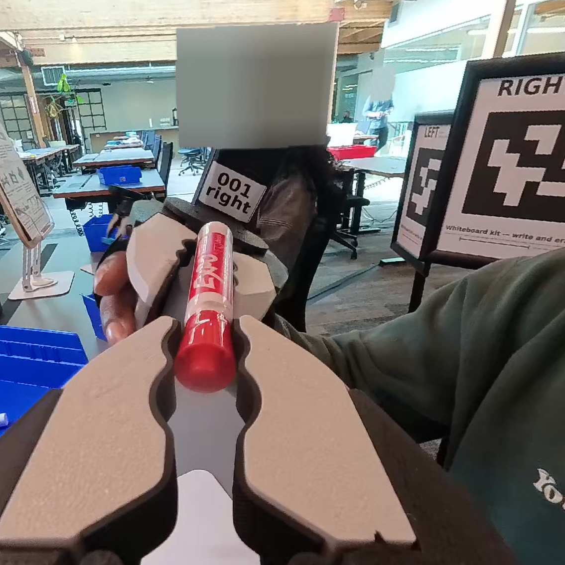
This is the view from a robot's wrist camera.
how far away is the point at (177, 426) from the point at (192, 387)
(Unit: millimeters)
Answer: 456 mm
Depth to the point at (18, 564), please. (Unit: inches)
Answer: 1.8 in
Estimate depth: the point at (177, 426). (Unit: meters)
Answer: 0.518 m
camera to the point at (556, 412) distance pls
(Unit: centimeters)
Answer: 34.7 cm
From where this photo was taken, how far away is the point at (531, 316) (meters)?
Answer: 0.391 m
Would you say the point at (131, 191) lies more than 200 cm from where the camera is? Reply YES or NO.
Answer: YES
